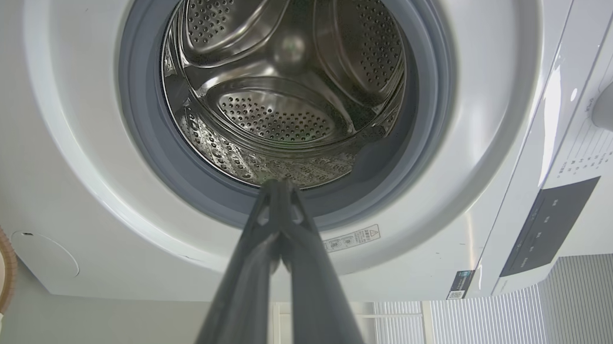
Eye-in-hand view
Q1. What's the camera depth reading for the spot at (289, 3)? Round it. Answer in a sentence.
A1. It's roughly 58 cm from the lens.

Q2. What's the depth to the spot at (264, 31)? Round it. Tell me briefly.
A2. Depth: 61 cm.

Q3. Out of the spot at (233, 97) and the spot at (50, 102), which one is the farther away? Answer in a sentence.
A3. That's the spot at (233, 97).

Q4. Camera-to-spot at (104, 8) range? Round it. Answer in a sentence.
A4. It's 25 cm away.

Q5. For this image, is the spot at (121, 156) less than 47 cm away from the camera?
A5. yes

